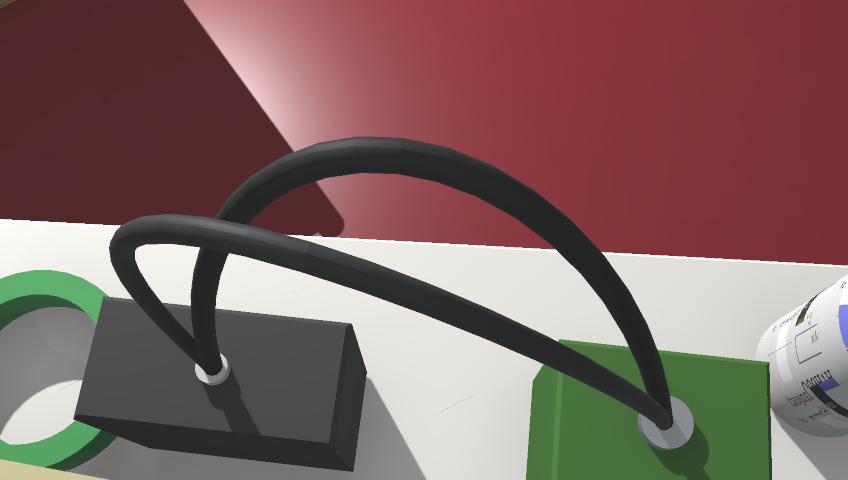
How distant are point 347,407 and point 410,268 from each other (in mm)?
118

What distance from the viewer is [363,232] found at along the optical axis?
123.3 centimetres

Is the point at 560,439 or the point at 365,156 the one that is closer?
the point at 365,156

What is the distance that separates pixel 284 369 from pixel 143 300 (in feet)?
0.328

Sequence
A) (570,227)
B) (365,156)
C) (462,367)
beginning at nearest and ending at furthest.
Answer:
(365,156) < (570,227) < (462,367)

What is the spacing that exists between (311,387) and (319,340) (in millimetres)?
19

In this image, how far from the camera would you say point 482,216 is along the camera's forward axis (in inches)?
48.86

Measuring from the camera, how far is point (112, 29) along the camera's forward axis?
134.6 cm

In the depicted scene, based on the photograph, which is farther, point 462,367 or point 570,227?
point 462,367

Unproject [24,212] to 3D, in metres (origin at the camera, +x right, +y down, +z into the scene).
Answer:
(-0.574, -0.040, 1.242)

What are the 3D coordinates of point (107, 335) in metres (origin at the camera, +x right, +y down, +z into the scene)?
(-0.130, 0.039, 0.354)

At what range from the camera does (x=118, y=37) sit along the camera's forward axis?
134.2 cm

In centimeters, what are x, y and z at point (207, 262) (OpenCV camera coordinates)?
(-6.0, 0.6, 23.8)

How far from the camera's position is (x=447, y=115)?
4.252 feet

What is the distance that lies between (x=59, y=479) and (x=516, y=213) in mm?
138

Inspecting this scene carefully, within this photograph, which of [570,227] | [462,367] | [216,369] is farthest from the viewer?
[462,367]

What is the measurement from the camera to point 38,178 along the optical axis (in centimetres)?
126.1

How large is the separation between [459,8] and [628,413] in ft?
3.604

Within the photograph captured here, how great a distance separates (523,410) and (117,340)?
207mm

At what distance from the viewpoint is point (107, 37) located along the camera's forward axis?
1.342 meters

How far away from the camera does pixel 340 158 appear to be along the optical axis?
0.184m

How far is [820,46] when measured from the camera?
133.7 centimetres
